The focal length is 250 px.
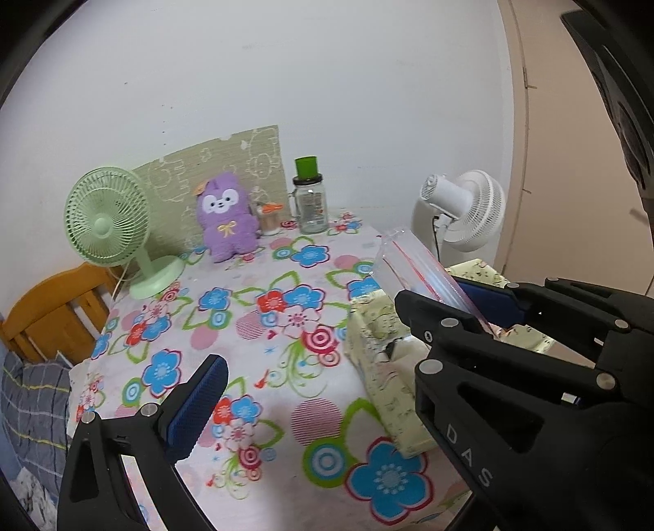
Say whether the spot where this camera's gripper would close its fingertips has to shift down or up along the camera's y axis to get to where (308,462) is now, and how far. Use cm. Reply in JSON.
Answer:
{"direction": "down", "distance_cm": 14.6}

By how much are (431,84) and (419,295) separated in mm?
888

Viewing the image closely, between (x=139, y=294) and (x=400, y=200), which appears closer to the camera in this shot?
(x=139, y=294)

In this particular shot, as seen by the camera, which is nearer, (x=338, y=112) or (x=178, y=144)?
(x=178, y=144)

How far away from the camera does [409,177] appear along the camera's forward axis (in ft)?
2.548

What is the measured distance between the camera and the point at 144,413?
0.062 m

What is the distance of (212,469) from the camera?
200mm

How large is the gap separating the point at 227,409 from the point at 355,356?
0.171 metres

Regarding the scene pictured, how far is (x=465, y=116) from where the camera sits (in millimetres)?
697

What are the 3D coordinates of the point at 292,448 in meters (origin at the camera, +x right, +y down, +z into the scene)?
(-0.039, 0.172, 0.224)

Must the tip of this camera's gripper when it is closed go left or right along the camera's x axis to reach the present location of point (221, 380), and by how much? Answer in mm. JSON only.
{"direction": "left", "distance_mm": 49}

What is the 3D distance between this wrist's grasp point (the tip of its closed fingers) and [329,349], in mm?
206

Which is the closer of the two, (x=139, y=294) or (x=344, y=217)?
(x=139, y=294)

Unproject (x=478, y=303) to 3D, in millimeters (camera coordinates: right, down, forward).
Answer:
(75, 9, 111)

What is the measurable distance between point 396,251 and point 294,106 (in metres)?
0.625

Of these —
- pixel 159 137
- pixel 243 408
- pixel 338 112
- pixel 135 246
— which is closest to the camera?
pixel 243 408

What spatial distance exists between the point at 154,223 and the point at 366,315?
0.637 metres

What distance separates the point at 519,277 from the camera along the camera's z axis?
3.385 feet

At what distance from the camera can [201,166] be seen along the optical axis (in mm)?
540

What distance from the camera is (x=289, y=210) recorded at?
702 mm

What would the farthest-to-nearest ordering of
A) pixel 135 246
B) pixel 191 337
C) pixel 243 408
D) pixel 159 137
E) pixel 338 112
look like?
1. pixel 338 112
2. pixel 159 137
3. pixel 135 246
4. pixel 191 337
5. pixel 243 408

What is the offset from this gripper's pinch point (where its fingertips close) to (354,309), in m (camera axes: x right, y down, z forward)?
(0.024, -0.011, 0.111)

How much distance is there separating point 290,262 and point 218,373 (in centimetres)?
42.8

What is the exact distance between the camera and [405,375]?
0.662 ft

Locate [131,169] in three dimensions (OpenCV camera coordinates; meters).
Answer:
(-0.522, -0.306, 0.453)

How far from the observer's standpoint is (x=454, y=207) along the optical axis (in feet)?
2.248

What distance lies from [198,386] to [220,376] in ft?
0.061
